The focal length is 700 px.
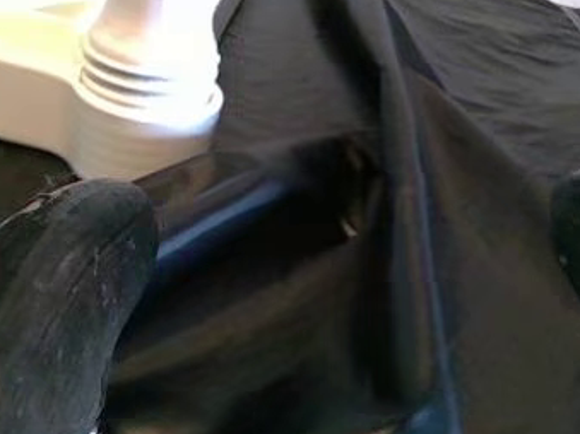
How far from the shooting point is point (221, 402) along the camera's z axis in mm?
162

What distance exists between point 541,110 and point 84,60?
0.304 meters

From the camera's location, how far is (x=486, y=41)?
1.789 feet

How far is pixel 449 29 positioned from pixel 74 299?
0.515 m

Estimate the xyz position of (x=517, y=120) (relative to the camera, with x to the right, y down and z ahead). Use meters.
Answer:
(0.135, -0.058, 0.407)

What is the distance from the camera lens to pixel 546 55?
1.836ft

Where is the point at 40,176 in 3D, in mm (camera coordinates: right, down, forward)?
(-91, -15, 254)

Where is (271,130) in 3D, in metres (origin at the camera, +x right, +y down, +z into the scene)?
(-0.008, -0.038, 0.299)

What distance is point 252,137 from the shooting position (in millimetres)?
288

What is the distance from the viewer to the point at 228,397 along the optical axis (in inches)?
6.43

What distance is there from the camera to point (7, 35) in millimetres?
286

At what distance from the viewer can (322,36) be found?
439mm

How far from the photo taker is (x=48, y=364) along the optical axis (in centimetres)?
6.9

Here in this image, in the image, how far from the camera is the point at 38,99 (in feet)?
0.845

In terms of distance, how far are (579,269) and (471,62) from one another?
42.1cm

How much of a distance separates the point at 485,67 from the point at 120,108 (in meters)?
0.325

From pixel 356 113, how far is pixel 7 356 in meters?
0.284
